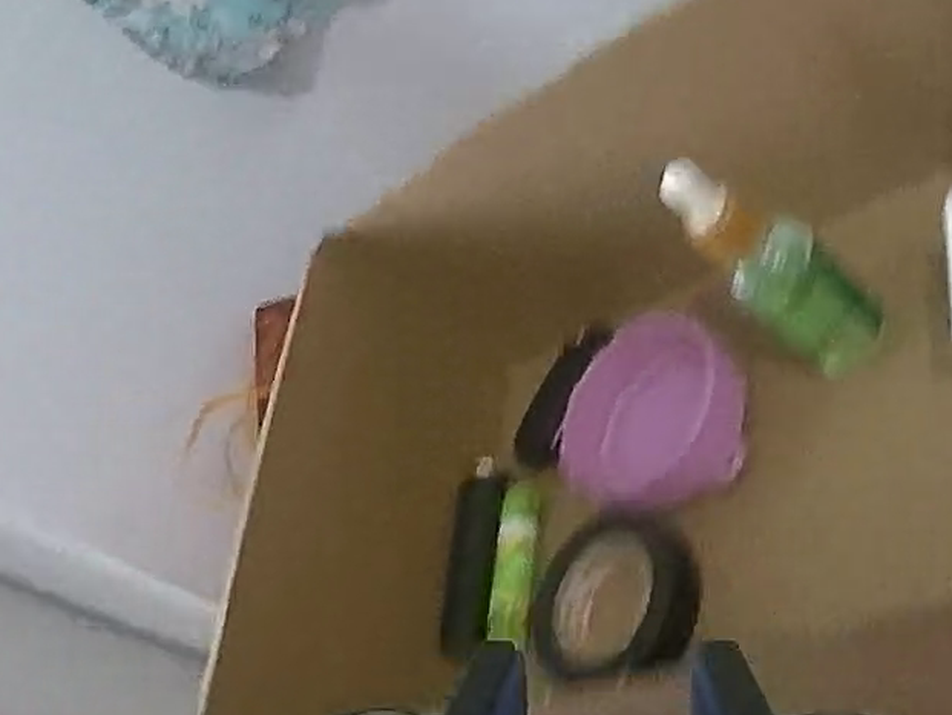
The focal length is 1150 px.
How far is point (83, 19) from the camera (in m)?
1.01
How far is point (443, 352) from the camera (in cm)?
46.0
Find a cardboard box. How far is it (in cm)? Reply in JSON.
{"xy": [943, 565], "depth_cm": 30.9}
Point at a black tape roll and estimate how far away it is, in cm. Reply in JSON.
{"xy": [620, 593], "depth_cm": 38.0}
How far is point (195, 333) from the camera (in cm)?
100.7
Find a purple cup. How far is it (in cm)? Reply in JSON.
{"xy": [655, 419], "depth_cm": 39.0}
